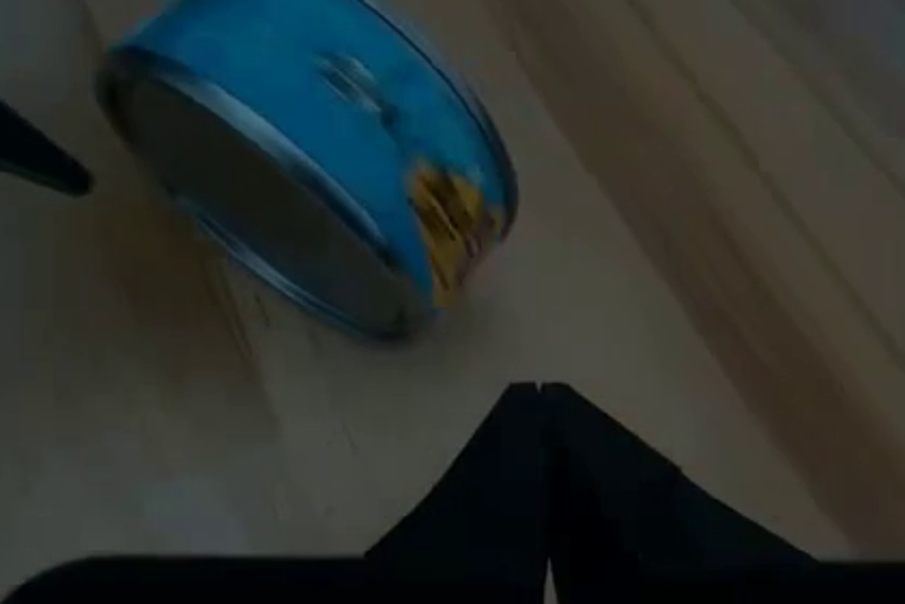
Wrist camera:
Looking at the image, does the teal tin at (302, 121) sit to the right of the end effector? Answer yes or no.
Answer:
No.
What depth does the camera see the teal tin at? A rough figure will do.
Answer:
4 in.
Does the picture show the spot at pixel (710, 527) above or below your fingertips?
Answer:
Below.
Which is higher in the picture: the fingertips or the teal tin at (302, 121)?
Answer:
The teal tin at (302, 121).
